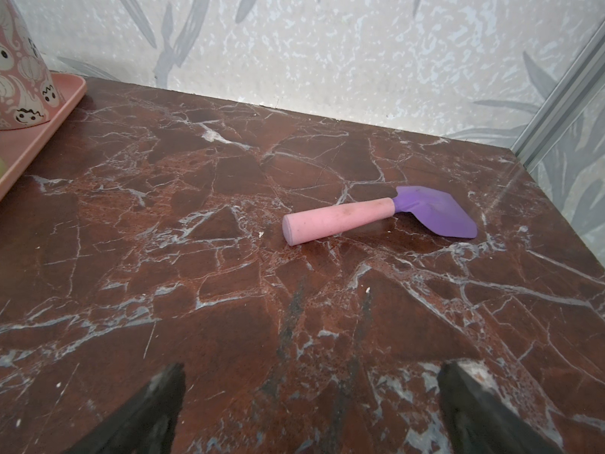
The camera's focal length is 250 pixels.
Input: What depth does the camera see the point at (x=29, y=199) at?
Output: About 22.9 cm.
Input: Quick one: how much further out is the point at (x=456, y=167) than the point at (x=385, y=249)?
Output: About 10.8 cm.
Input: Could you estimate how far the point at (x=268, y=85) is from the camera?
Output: About 41.0 cm.
